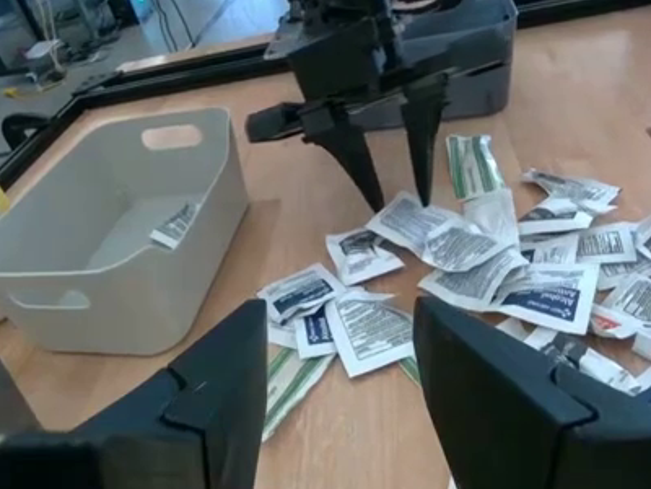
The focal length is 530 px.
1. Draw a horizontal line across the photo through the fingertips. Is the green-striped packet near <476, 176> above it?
yes
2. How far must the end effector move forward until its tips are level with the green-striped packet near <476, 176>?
approximately 28.7 cm
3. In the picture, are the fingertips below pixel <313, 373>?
no
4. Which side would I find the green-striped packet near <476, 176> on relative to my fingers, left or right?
right
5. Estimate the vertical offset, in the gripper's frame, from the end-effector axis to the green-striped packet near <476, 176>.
4.6 cm down
